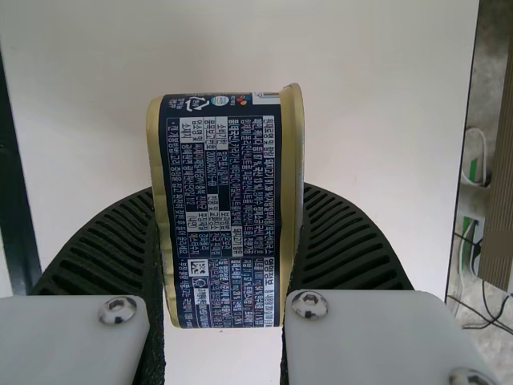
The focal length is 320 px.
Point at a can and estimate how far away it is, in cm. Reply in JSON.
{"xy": [227, 151], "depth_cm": 9.2}
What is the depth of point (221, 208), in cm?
9.6
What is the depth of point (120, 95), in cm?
18.9
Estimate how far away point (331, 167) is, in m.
0.224
